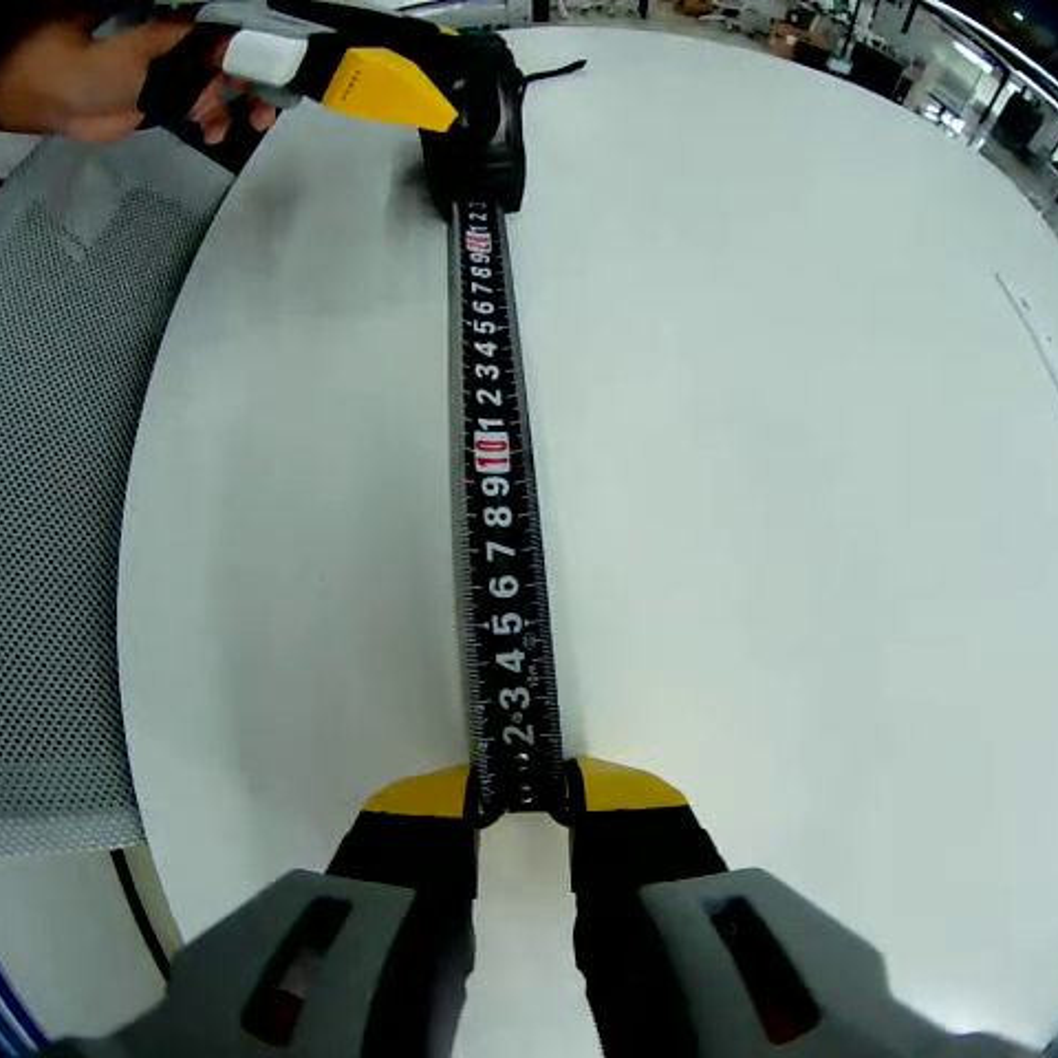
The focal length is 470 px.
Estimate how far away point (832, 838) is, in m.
0.112
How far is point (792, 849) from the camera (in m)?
0.113
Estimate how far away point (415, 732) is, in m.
0.128
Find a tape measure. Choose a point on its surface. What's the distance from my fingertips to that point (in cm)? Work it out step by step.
Where the fingertips would meet: pixel (544, 757), depth ≈ 12.5 cm
Tape measure: pixel (505, 622), depth ≈ 11.6 cm
Forward = object depth - fingertip depth = 11.6 - 12.5 = -0.9 cm
Right of the fingertips ≈ -1.0 cm
Down from the fingertips ≈ -4.2 cm
Straight-line distance = √(forward² + right² + down²) = √((-0.9)² + (-1.0)² + (-4.2)²) = 4.4 cm
